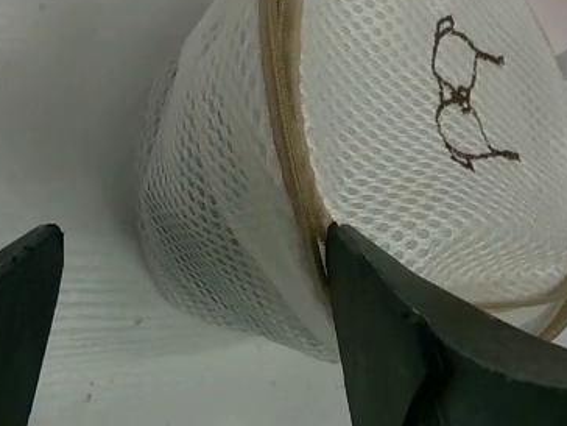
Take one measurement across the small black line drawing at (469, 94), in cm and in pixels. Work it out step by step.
Physical size ≈ 4.5 cm
Edges: (459, 31), (481, 160)
Size in pixels = sqrt((481 - 459)^2 + (160 - 31)^2) = 131 px
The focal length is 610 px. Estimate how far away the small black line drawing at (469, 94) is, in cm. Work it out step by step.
Depth = focal length * physical size / size in pixels = 610 * 4.5 / 131 = 21.0 cm
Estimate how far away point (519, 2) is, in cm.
23.5
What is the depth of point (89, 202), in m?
0.25
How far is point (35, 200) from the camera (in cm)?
23.5
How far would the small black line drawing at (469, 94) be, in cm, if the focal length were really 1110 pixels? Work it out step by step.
Depth = focal length * physical size / size in pixels = 1110 * 4.5 / 131 = 38.1 cm
